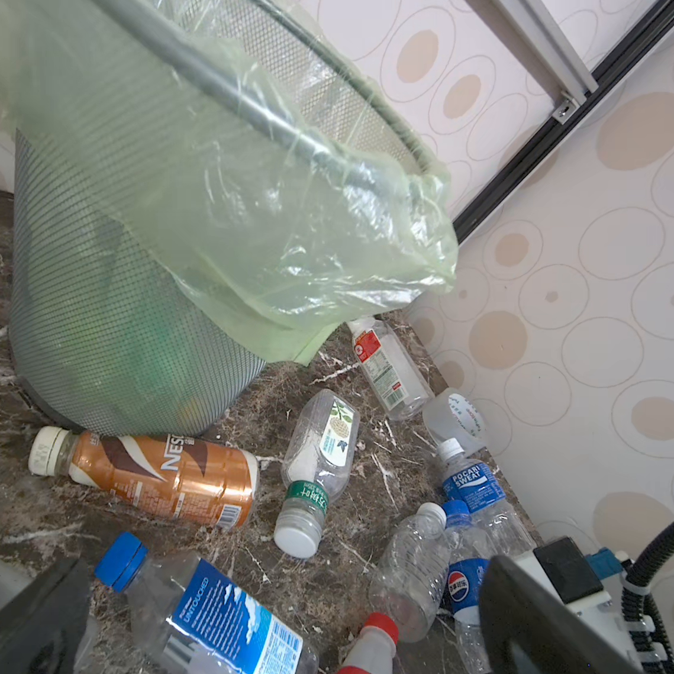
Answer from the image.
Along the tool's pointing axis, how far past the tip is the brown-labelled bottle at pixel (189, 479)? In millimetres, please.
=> 165 mm
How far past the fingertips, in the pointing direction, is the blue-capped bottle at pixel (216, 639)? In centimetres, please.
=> 8.4 cm
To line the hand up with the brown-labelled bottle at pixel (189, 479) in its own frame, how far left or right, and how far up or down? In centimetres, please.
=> Left by 6.6 cm, down by 12.2 cm
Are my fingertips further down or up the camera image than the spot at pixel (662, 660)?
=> Up
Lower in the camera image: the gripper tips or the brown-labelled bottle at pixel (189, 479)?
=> The gripper tips
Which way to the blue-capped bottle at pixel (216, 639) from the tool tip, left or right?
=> Left
